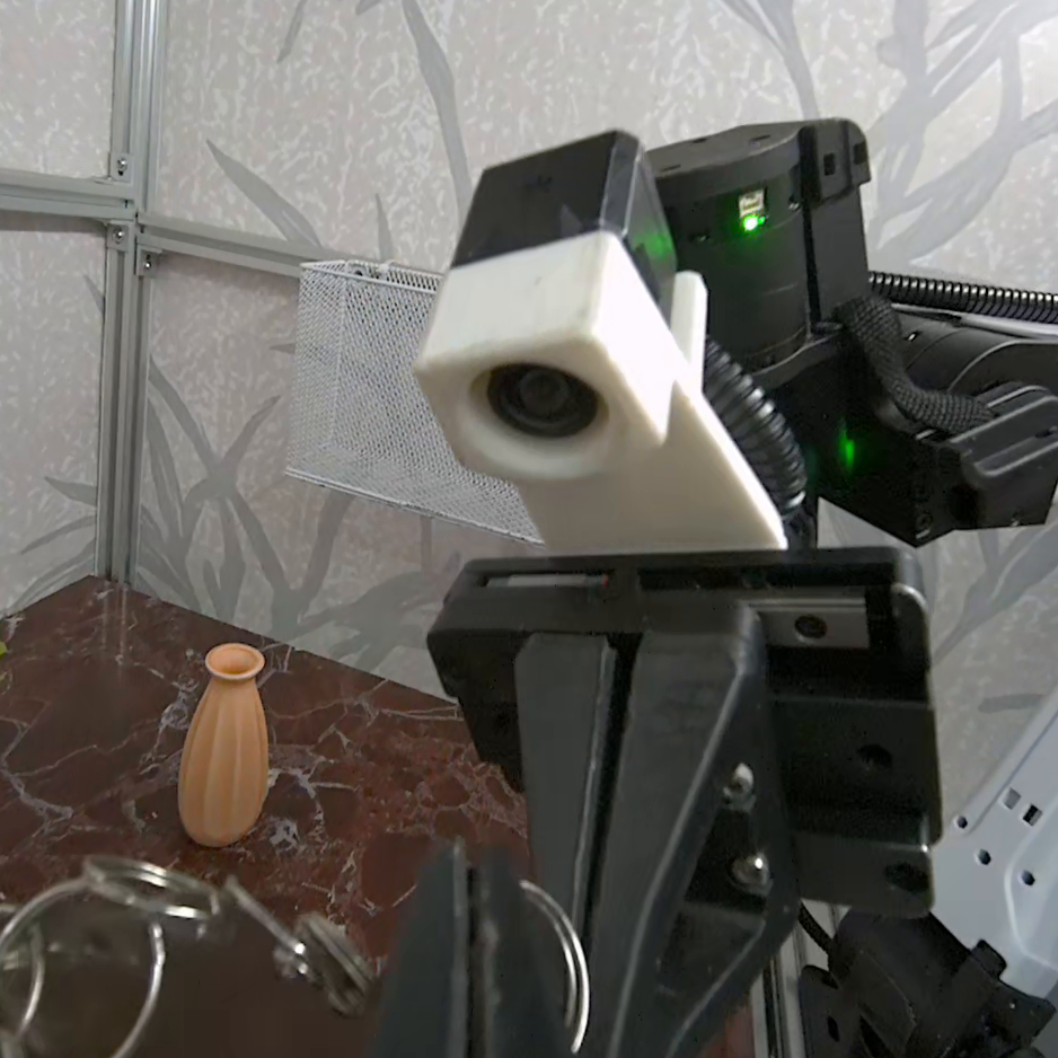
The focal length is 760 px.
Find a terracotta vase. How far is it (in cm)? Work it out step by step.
Position in the image: (228, 733)
Opposite edges: (223, 644), (223, 844)
Size in pixels = 844 − 644 = 200 px
Actual size ≈ 13.1 cm
Distance = focal length × actual size / size in pixels = 760 × 13.1 / 200 = 49.8 cm
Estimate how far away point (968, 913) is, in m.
0.373
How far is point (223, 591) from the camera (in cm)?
87.1
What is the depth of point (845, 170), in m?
0.207
